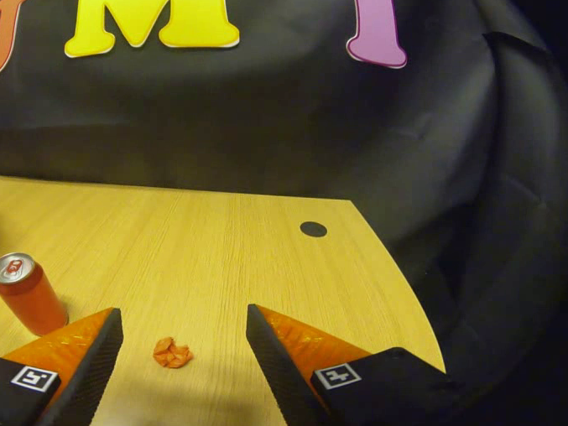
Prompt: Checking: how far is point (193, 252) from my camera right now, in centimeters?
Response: About 42.0 centimeters.

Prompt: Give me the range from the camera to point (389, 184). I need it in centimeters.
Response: I'd estimate 65.6 centimeters.

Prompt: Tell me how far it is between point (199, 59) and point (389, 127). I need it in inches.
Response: Best guess: 17.4 inches.

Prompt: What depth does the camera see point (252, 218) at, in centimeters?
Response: About 55.0 centimeters from the camera.

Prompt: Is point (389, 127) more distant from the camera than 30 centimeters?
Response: Yes

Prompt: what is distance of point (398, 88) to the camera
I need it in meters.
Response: About 0.509 meters.

